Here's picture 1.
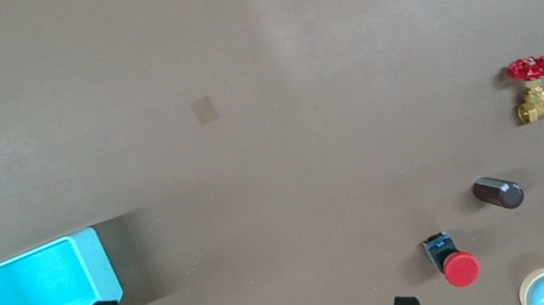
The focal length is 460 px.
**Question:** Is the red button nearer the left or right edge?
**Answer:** Right.

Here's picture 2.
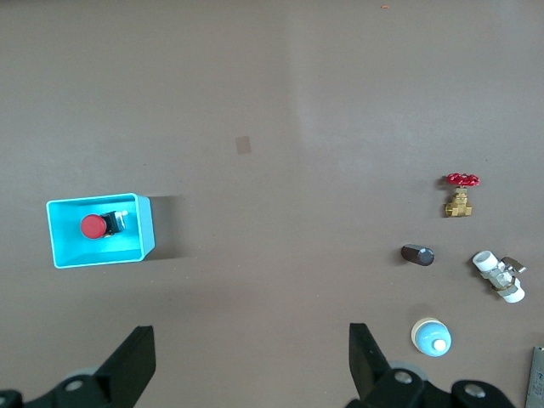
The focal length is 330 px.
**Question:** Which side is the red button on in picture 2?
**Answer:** Left.

